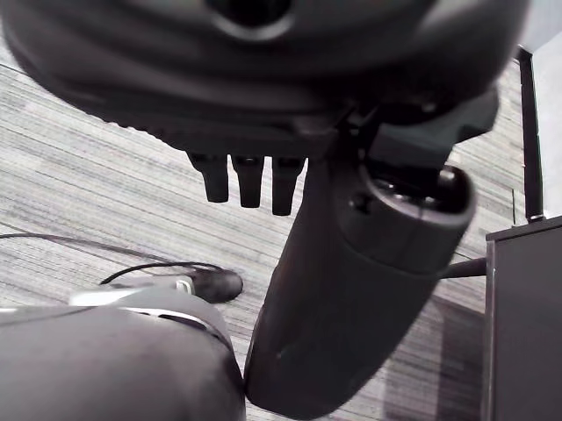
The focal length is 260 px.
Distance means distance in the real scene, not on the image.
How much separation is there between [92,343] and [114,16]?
0.10 metres

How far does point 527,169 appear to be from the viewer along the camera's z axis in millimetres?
1036

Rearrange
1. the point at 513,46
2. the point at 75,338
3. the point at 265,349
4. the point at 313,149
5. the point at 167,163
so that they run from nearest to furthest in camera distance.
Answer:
the point at 513,46 < the point at 313,149 < the point at 75,338 < the point at 265,349 < the point at 167,163

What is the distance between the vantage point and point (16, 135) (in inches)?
23.65

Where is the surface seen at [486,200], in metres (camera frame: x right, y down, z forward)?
(0.716, -0.075, 0.931)

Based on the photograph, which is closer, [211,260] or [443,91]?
[443,91]

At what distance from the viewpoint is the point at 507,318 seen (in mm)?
438

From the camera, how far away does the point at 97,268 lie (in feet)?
1.86

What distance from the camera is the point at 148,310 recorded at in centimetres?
14.3

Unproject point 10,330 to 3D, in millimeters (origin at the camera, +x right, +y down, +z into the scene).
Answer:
(-90, 36, 87)

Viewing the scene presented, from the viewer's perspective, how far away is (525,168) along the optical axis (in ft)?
3.43

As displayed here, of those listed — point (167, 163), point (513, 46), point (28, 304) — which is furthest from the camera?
point (167, 163)

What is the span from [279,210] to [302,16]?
0.11m

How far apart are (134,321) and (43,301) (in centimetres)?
60.2

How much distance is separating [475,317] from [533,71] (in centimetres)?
118.8

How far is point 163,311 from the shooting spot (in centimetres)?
14.4

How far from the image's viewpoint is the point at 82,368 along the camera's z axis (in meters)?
0.08

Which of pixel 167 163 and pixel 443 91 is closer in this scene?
pixel 443 91

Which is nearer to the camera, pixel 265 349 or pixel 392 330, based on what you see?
pixel 392 330

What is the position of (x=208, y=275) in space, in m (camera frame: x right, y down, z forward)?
(-0.166, 0.123, 0.601)

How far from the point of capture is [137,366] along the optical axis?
8.8cm

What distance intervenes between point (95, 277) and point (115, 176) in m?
0.23

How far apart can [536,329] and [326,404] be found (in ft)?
1.49
